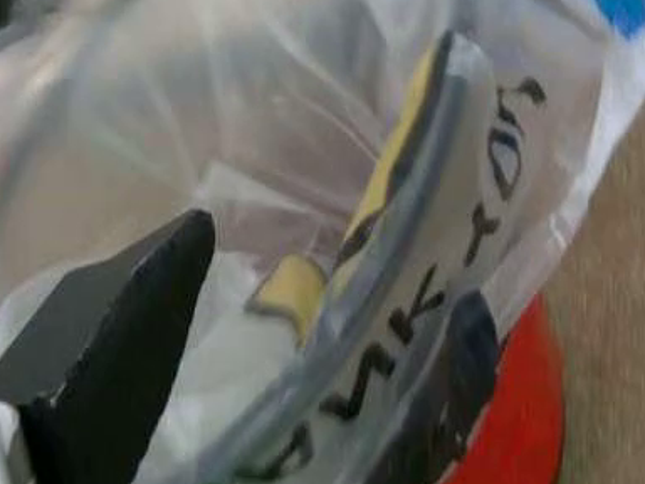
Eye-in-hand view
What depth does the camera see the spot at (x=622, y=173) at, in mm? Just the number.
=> 380
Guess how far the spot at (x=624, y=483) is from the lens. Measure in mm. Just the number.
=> 310
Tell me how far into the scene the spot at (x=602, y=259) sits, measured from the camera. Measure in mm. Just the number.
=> 365
